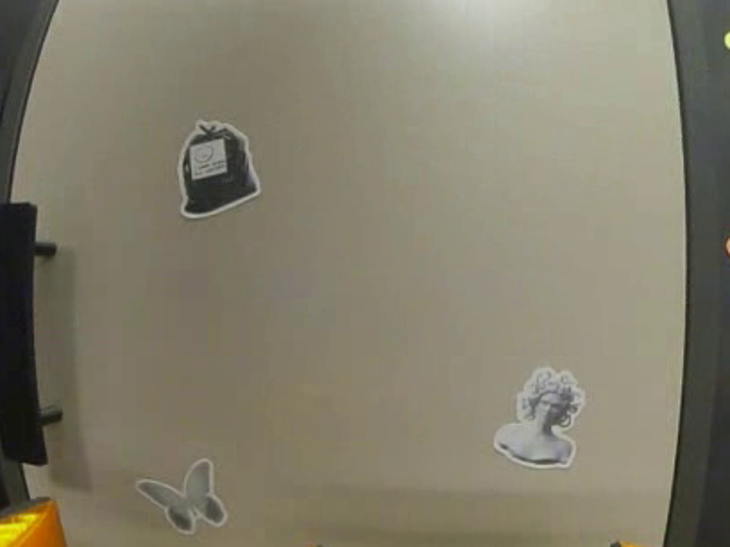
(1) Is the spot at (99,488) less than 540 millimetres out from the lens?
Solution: yes
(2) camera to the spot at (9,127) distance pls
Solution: Maybe 29.7 centimetres.
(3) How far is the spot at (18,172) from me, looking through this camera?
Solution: 29.7 centimetres.
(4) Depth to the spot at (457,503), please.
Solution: The depth is 24.8 centimetres.
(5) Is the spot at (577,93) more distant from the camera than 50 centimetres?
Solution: no
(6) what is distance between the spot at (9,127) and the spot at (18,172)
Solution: Estimated: 3.6 centimetres.
